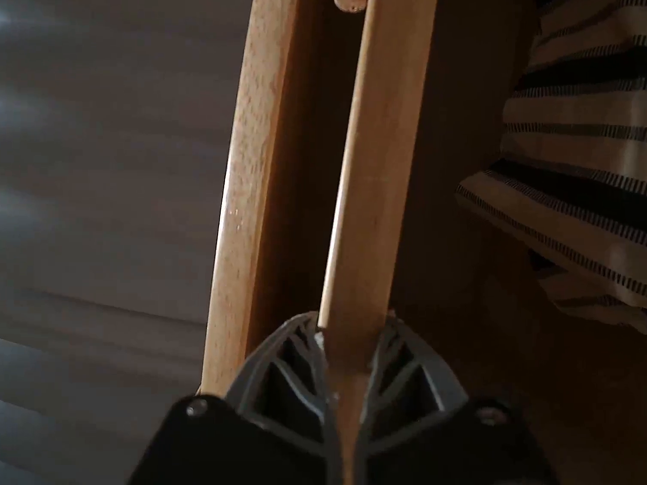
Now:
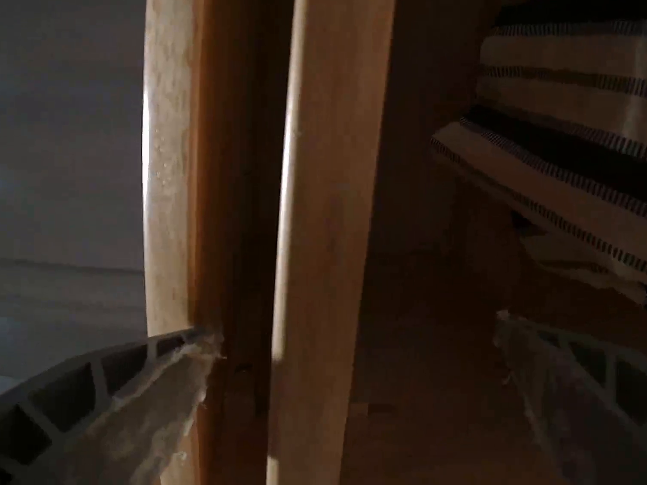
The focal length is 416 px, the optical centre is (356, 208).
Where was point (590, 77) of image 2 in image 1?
[596, 128]
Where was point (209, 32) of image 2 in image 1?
[290, 72]
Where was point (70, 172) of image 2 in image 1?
[117, 214]
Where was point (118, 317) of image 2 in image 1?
[144, 358]
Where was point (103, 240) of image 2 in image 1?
[139, 281]
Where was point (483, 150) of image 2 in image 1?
[505, 194]
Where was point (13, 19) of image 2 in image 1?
[80, 67]
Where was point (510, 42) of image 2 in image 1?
[530, 102]
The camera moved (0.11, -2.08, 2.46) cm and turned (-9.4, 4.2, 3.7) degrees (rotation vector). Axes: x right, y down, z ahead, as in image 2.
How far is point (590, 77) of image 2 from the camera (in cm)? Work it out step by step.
Same point in image 1: (596, 128)
Lens distortion: too large to triangulate
Estimated depth ~ 14.6 cm
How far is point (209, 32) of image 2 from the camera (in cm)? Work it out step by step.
Same point in image 1: (290, 72)
Lens distortion: small
Without the rotation = (290, 72) rotated by (9.4, -4.2, -3.7) degrees = (241, -5)
Parallax in y = -5 - 32 = -37 px
Pixels from centre = -5 - 208 = -213 px
Depth = (focal length * move down - pixels from centre * move ahead) / parallax = (416 * (-2.08) - (-213) * 2.46) / (-37) = (-865.28 - (-523.98)) / (-37) = -341.3 / (-37) = 9.2 cm
